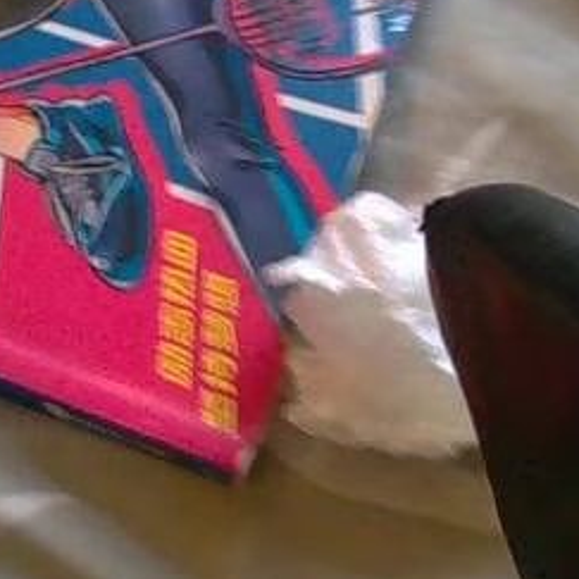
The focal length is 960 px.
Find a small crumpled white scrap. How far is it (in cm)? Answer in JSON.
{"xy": [375, 353], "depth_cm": 15.9}
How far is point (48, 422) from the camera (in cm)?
17.6
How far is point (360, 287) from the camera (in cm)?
15.9
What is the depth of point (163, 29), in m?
0.194
